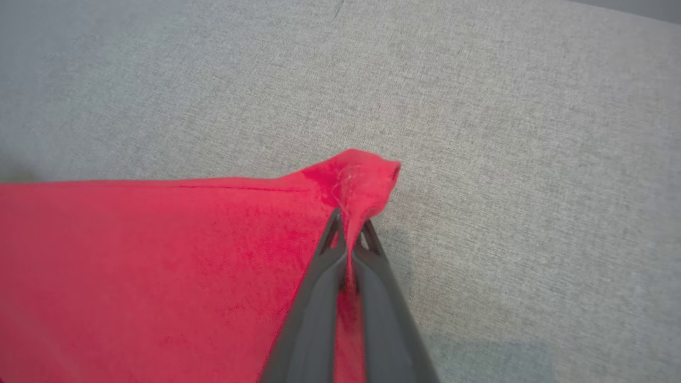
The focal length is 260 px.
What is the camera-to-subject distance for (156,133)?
7.44 inches

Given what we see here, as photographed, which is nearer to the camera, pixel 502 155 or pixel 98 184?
pixel 502 155

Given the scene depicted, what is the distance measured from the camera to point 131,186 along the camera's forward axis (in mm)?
171

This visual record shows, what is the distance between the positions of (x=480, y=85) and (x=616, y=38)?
0.100 m

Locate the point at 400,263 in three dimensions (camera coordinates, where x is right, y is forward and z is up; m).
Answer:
(0.033, 0.142, -0.040)

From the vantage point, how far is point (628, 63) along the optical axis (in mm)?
152

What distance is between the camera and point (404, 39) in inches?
7.03

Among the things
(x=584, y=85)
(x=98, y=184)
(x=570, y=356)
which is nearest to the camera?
(x=570, y=356)

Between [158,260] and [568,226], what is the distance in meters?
0.227

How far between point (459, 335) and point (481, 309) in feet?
0.057

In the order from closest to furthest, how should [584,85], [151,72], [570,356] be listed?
1. [570,356]
2. [584,85]
3. [151,72]

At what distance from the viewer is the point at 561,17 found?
169 mm

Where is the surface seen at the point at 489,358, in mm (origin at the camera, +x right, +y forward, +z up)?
(74, 126, -84)

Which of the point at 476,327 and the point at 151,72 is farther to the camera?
the point at 151,72

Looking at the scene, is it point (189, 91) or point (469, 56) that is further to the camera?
point (189, 91)

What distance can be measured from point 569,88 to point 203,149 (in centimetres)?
23.6

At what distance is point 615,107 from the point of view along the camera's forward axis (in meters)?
0.145

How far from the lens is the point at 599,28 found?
16.2cm

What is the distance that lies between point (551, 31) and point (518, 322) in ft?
0.601

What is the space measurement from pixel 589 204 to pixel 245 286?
0.184 meters

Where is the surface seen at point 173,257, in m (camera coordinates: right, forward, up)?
(-0.095, 0.148, -0.039)

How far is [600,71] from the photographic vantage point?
15.2cm

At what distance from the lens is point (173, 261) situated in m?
0.147
